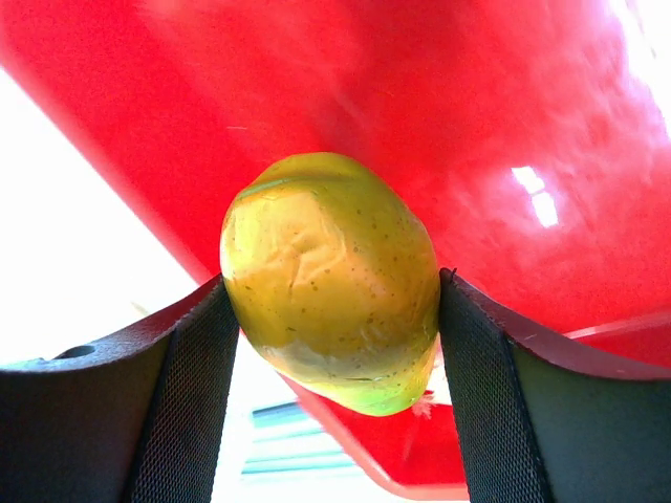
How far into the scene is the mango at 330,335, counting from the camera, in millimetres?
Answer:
~116 millimetres
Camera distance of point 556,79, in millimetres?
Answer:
~148 millimetres
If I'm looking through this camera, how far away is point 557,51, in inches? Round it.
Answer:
~6 inches
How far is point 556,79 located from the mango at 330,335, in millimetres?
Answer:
~123 millimetres
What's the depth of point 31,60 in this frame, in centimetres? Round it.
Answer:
~15 centimetres
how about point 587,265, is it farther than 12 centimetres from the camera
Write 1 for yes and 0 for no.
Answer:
1
